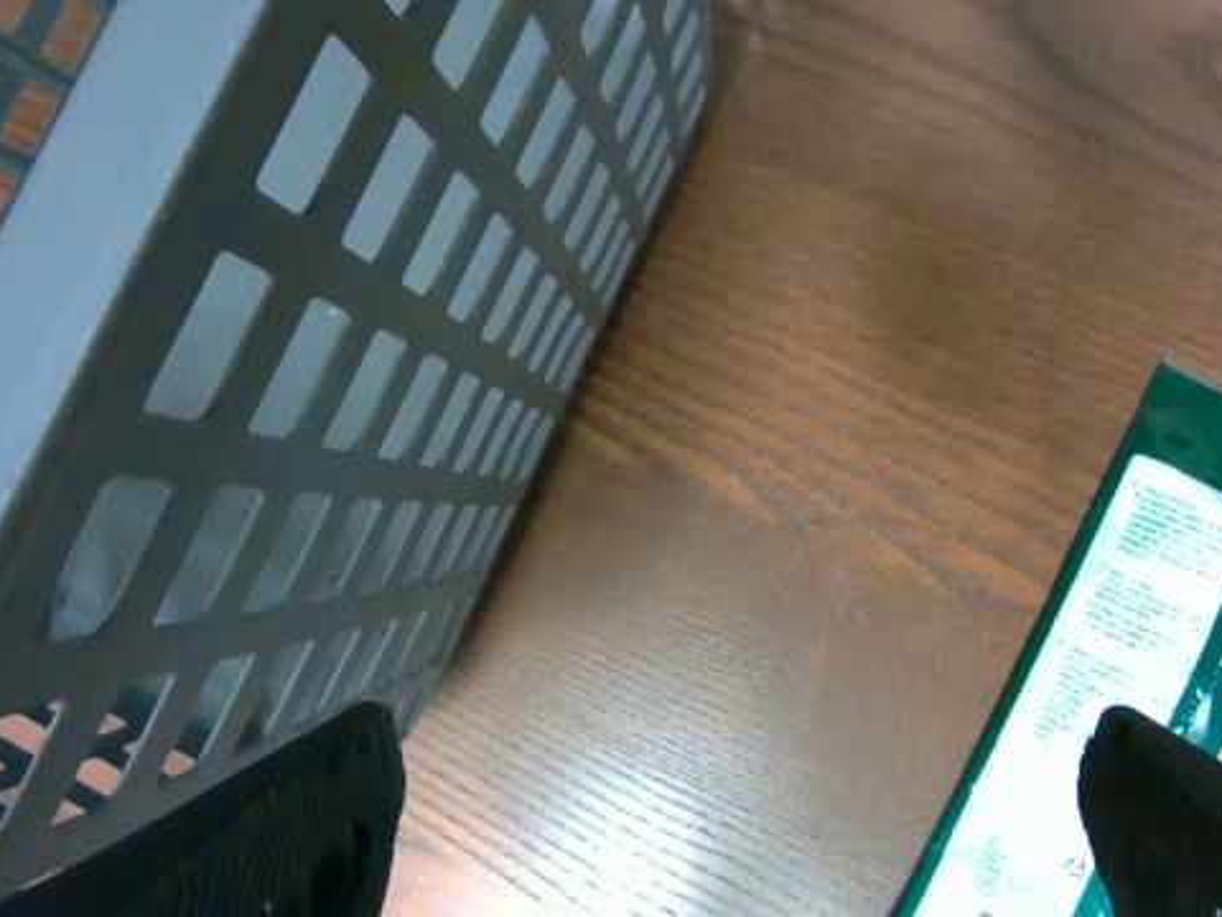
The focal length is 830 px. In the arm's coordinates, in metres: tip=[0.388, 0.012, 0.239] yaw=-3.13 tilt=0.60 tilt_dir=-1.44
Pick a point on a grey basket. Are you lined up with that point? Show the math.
Grey basket: pixel (266, 340)
Where the gripper would land, going straight down: (779, 627)
Error right in the picture ~ -0.076 m
Error up in the picture ~ 0.057 m
Picture right, in the arm's axes = (cos(yaw), sin(yaw)) = (cos(-3.13), sin(-3.13)) = (-1.000, -0.012)
Picture up, in the arm's axes = (-sin(yaw), cos(yaw)) = (0.012, -1.000)
Move = error right * picture right + error up * picture up = -0.076 * (-1.000, -0.012) + 0.057 * (0.012, -1.000) = (0.077, -0.056) m
New position = tip + move = (0.388, 0.012) + (0.077, -0.056) = (0.465, -0.044) m
Length of the move = sqrt(0.077**2 + (-0.056)**2) = 0.095 m
Lined up (within 0.02 m)? 0.095 >= 0.02, so no
